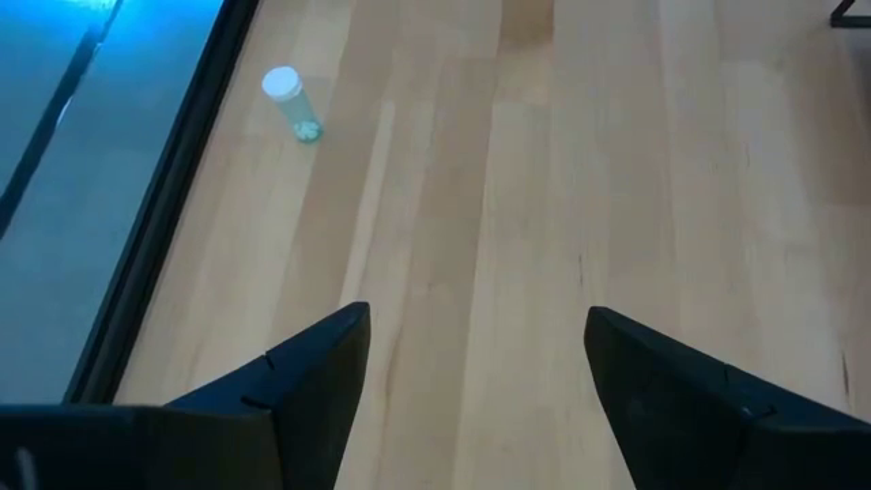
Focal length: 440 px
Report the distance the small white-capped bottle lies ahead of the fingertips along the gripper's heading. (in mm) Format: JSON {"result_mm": 243}
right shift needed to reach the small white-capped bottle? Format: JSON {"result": false}
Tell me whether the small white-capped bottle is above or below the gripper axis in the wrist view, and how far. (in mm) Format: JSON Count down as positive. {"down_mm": -61}
